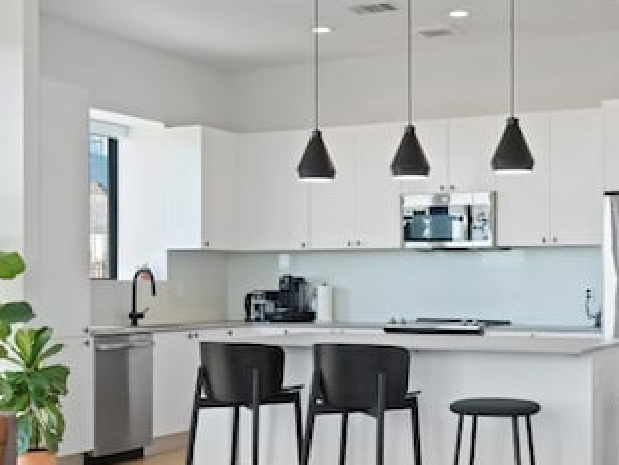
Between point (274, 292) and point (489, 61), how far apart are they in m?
2.55

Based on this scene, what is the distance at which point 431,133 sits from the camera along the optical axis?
7840 millimetres

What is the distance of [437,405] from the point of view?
545 centimetres

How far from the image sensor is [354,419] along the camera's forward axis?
5.58 meters

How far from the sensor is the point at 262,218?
28.1 feet

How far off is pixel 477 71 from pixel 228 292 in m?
2.84

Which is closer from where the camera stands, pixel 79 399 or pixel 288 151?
pixel 79 399

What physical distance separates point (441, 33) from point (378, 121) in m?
1.06

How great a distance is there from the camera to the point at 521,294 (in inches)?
308

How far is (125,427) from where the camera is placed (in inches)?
276

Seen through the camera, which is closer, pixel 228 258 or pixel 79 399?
pixel 79 399

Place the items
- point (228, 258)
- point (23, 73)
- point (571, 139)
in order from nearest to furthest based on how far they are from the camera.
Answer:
point (23, 73) < point (571, 139) < point (228, 258)

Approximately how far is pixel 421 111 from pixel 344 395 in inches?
149

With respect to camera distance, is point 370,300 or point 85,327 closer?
point 85,327

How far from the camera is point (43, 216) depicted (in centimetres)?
636

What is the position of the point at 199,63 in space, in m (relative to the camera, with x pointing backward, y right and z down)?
(-8.74, -0.91, -1.40)

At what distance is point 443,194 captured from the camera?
7776mm

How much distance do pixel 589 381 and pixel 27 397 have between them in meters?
3.00

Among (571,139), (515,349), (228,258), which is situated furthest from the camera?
(228,258)

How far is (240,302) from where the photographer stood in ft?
29.5

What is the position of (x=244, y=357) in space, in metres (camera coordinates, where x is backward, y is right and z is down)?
(-5.27, -0.33, 0.64)

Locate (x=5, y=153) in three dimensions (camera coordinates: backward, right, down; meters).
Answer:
(-6.09, -1.76, -0.45)

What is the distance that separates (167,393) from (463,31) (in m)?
3.39
